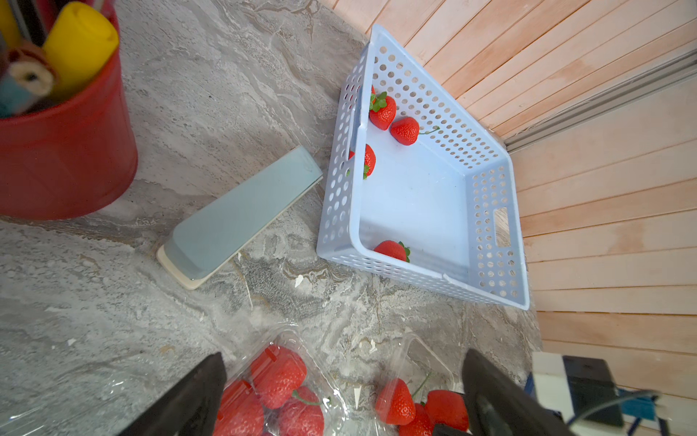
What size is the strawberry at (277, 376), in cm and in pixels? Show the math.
Physical span ≈ 3.7 cm
Opposite edges: (258, 356), (292, 391)
Apparent span = √((292 − 258)² + (391 − 356)²) = 49 px
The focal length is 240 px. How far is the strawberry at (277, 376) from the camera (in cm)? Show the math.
Distance from the camera = focal length × physical span / apparent span = 240 × 3.7 / 49 = 18.1 cm
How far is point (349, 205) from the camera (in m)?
0.220
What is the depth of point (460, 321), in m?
0.388
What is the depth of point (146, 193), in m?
0.189
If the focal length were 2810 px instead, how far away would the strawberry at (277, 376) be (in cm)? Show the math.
Distance from the camera = focal length × physical span / apparent span = 2810 × 3.7 / 49 = 212.2 cm
